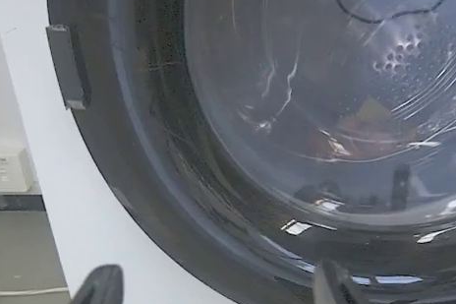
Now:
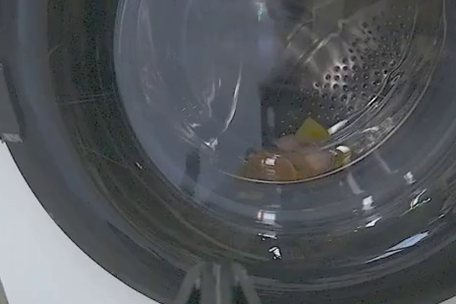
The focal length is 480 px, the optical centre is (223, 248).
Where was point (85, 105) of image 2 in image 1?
[152, 71]
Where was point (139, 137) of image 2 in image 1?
[204, 107]
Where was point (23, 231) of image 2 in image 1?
[82, 205]
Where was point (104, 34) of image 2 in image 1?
out of view
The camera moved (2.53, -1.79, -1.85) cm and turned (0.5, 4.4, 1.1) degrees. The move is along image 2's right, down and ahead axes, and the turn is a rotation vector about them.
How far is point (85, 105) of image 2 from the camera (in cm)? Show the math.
Same point in image 1: (152, 71)
Lens distortion: small
Without the rotation = (152, 71) rotated by (-0.5, -4.4, -1.1) degrees = (111, 75)
Disparity in y = 75 - 105 = -30 px
Pixels from centre = 75 - 248 = -173 px
Depth = (focal length * move down - pixels from centre * move ahead) / disparity = (480 * (-1.79) - (-173) * (-1.85)) / (-30) = (-859.2 - 320.05) / (-30) = -1179.25 / (-30) = 39.3 cm
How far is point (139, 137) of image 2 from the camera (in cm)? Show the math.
Same point in image 1: (204, 107)
Lens distortion: small
Without the rotation = (204, 107) rotated by (-0.5, -4.4, -1.1) degrees = (164, 111)
Disparity in y = 111 - 137 = -26 px
Pixels from centre = 111 - 248 = -137 px
Depth = (focal length * move down - pixels from centre * move ahead) / disparity = (480 * (-1.79) - (-137) * (-1.85)) / (-26) = (-859.2 - 253.45) / (-26) = -1112.65 / (-26) = 42.8 cm
